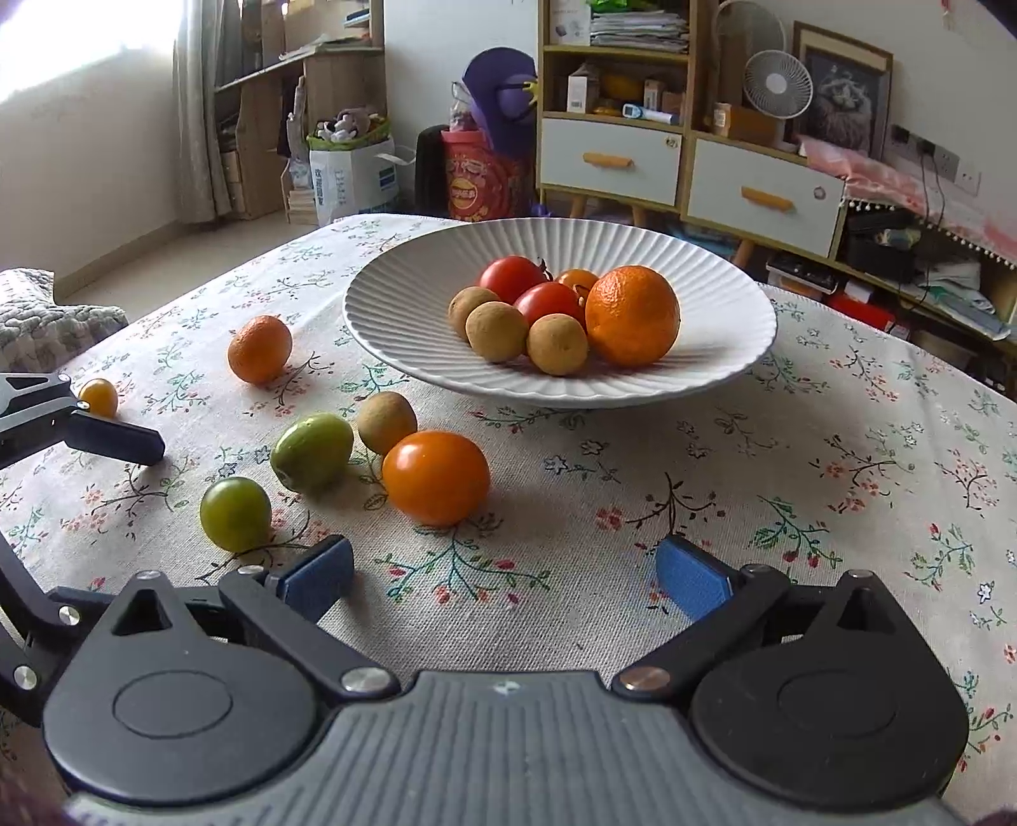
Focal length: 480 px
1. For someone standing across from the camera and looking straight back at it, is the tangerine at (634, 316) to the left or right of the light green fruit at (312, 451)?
left
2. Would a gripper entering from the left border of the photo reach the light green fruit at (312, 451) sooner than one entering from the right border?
yes
